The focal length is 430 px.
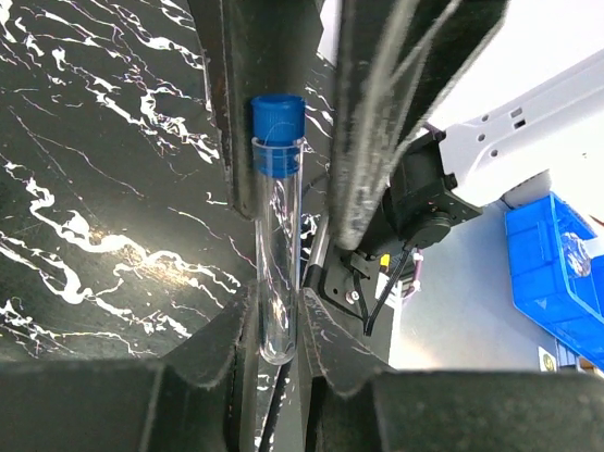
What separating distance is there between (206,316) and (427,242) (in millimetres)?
212

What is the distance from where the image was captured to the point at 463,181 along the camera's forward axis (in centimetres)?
35.4

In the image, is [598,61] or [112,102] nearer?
[598,61]

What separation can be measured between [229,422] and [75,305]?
25.9 cm

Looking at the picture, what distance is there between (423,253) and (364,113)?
19.93 inches

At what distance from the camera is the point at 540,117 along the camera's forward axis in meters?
0.316

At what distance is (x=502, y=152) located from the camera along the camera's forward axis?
33.3 centimetres

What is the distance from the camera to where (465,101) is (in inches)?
27.26

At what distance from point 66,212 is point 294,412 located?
0.244 meters

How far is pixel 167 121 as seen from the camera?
1.285 ft

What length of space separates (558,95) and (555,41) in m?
0.360

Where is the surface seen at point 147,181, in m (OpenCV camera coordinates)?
(-0.131, -0.037, 0.356)

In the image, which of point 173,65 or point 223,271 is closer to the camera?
point 223,271

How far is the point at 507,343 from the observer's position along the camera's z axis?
2.031ft

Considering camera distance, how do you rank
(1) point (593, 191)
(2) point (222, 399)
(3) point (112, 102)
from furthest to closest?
(1) point (593, 191) > (3) point (112, 102) > (2) point (222, 399)

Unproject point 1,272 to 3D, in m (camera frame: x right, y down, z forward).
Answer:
(-0.194, 0.030, 0.264)

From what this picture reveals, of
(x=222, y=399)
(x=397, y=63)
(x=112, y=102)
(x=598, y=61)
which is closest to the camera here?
(x=222, y=399)

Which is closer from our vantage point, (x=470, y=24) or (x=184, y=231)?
(x=470, y=24)

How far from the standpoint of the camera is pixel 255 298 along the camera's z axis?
129mm

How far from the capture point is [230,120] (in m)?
0.101

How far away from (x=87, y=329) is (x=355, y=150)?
264 mm

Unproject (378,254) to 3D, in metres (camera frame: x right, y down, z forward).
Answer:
(0.083, 0.032, 0.469)

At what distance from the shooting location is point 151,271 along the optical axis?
32.9 cm
